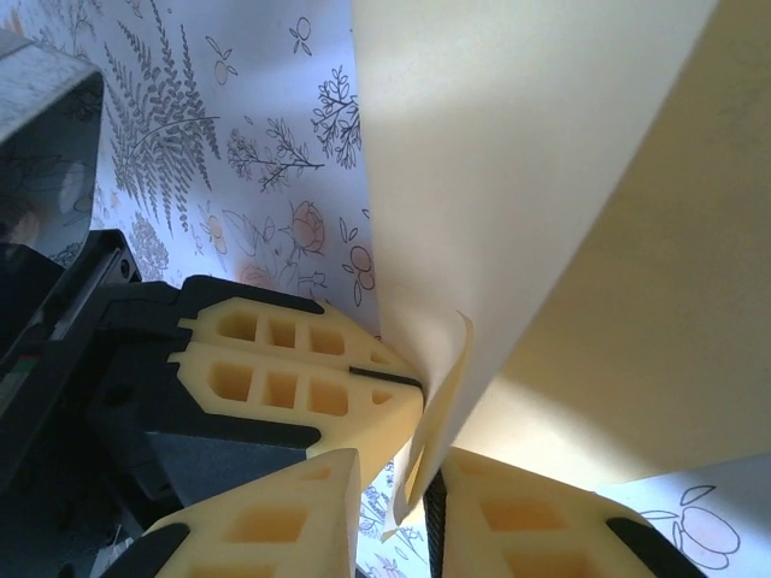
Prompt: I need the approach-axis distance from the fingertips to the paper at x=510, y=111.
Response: Approximately 0.027 metres

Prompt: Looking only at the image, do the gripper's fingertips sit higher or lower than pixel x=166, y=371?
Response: Lower

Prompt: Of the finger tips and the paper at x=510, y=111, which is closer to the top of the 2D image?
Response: The paper at x=510, y=111

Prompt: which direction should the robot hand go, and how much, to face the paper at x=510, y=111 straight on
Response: 0.022 metres to the right and 0.064 metres up

